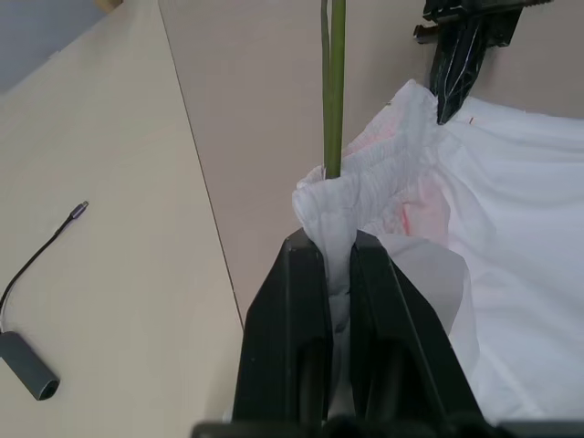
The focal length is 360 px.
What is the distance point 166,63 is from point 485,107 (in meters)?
0.41

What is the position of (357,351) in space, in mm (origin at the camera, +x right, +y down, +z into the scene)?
(12, 25, 69)

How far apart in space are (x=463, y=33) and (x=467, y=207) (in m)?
0.12

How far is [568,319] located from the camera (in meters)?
0.22

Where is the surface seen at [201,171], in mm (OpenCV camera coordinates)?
(-102, -55, 401)

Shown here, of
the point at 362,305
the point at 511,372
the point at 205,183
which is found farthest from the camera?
the point at 205,183

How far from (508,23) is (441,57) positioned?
5.1 centimetres

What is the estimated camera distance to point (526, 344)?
0.740 feet

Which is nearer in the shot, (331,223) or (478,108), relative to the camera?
(331,223)

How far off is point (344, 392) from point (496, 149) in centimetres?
24.0

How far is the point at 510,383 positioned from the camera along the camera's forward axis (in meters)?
0.21

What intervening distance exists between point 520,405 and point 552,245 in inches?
4.11

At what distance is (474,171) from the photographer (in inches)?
9.97

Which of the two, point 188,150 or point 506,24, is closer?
point 506,24

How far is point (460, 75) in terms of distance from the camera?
257mm

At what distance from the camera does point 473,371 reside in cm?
22.0

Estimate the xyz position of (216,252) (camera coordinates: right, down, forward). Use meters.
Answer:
(-0.074, 0.032, 0.353)

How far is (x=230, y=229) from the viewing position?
0.35 metres

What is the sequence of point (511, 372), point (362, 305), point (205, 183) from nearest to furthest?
point (362, 305)
point (511, 372)
point (205, 183)

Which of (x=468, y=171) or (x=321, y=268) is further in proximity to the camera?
(x=468, y=171)

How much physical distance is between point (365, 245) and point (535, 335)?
215 mm

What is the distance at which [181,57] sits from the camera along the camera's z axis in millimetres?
483

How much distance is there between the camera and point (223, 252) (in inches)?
13.80
